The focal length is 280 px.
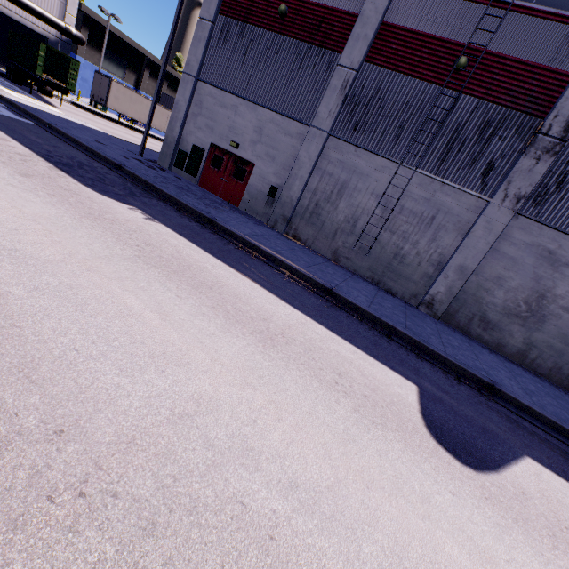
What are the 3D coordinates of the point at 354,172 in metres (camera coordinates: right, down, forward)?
(3.10, -4.99, 12.62)

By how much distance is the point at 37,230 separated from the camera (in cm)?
499

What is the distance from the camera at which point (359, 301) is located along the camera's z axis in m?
9.11

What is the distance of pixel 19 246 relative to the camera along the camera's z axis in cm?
436

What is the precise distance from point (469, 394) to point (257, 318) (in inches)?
223

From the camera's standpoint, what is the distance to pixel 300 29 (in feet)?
41.5

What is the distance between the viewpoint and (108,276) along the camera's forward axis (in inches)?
185

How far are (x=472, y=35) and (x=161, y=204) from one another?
12613 millimetres

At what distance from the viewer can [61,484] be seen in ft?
6.81

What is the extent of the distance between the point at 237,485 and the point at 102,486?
1.10 metres

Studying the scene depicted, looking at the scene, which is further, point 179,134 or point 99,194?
point 179,134

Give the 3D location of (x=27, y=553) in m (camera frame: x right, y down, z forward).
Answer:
(-1.56, 1.63, 1.72)

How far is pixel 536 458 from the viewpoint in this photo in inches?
220

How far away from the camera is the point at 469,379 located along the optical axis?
25.5ft

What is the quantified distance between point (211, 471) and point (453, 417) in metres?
5.07

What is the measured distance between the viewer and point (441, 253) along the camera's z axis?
1174cm

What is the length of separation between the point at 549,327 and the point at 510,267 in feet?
8.67

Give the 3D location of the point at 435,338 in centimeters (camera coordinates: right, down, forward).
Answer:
(487, 174, 920)

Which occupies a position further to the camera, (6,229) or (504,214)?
(504,214)

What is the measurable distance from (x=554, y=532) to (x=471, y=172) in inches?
434

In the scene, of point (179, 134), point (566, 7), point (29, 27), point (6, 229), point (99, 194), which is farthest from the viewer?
point (29, 27)

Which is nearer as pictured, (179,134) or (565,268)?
(565,268)

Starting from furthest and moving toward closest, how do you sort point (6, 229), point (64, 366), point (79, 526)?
1. point (6, 229)
2. point (64, 366)
3. point (79, 526)
